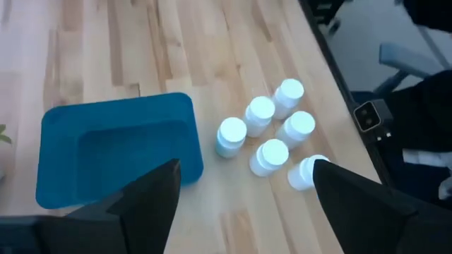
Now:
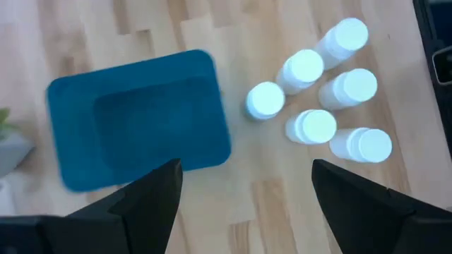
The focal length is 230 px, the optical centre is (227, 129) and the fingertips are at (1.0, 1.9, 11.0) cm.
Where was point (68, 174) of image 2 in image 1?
[41, 195]
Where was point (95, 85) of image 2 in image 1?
[86, 117]
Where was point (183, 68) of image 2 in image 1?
[166, 109]
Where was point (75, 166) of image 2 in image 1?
[49, 188]
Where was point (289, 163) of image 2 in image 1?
[254, 195]
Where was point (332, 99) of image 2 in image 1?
[284, 135]
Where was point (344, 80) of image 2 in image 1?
[291, 118]
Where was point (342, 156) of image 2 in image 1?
[298, 186]
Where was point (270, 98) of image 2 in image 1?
[236, 129]
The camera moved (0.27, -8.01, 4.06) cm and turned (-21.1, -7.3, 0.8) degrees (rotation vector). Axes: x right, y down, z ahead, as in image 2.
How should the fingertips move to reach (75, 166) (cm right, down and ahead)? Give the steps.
Same point in image 1: (49, 188)
Lens distortion: small
Corrected for the turn = (49, 188) rotated by (21.1, 7.3, -0.8) degrees = (96, 103)
Disparity in y = 103 - 166 = -63 px
Pixels from centre = 103 - 129 = -26 px
Depth = (focal length * move down - pixels from centre * move ahead) / disparity = (230 * (-8.01) - (-26) * 4.06) / (-63) = (-1842.3 - (-105.56)) / (-63) = -1736.74 / (-63) = 27.6 cm
Right of the camera: about -18.6 cm
Down from the camera: about 4.6 cm
Offset = (right, down, depth) - fingertips = (-18.6, 4.6, 27.6) - (1.0, 1.9, 11.0) = (-19.6, 2.7, 16.6) cm
Between the fingers? no
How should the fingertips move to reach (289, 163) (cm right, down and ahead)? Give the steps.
Same point in image 1: (254, 195)
Lens distortion: small
Corrected for the turn = (254, 195) rotated by (21.1, 7.3, -0.8) degrees = (283, 108)
Disparity in y = 108 - 163 = -55 px
Pixels from centre = 108 - 129 = -21 px
Depth = (focal length * move down - pixels from centre * move ahead) / disparity = (230 * (-8.01) - (-21) * 4.06) / (-55) = (-1842.3 - (-85.26)) / (-55) = -1757.04 / (-55) = 31.9 cm
Right of the camera = (x - centre x) * depth / focal length = (289 - 227) * 31.9 / 230 = 8.6 cm
Down from the camera = (y - centre y) * depth / focal length = (163 - 129) * 31.9 / 230 = 4.7 cm
Offset = (right, down, depth) - fingertips = (8.6, 4.7, 31.9) - (1.0, 1.9, 11.0) = (7.6, 2.8, 20.9) cm
Between the fingers? no
